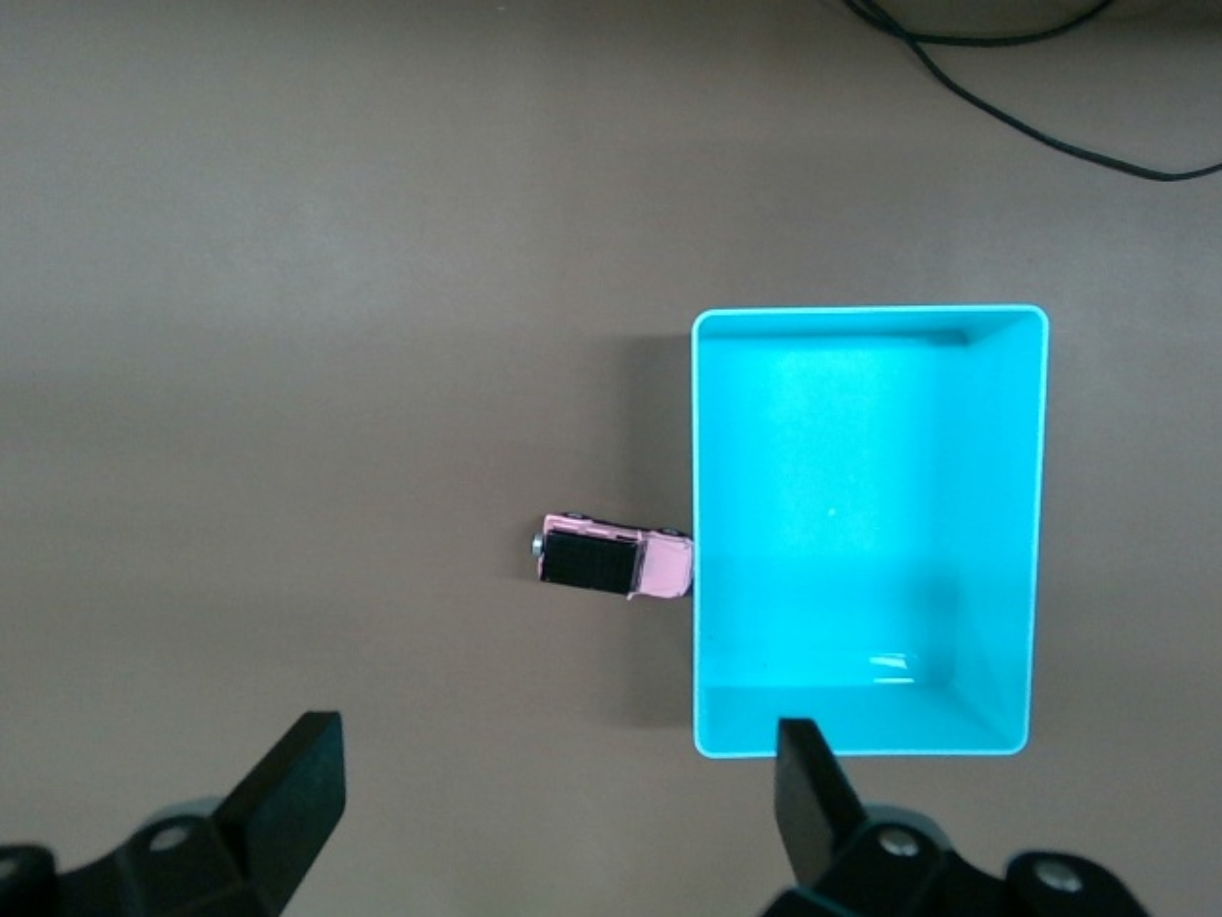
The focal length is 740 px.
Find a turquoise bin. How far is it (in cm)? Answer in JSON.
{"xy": [867, 440], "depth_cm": 60.9}
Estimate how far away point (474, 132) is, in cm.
59.1
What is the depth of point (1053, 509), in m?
0.612
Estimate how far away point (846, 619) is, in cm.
62.4
